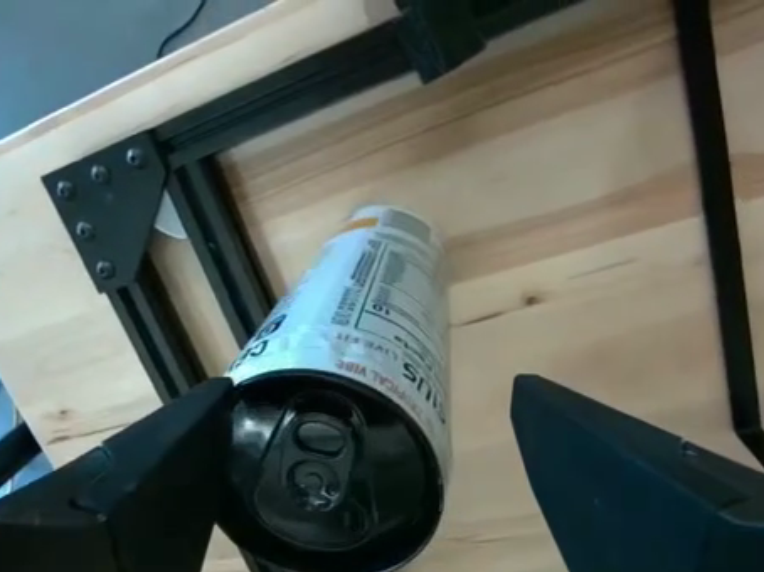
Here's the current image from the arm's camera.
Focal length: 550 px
How much should the hand move in the plane perpendicular to the gripper's axis to point right at the white can? Answer in a sentence. Jog 0.8 centimeters left and 0.2 centimeters down.
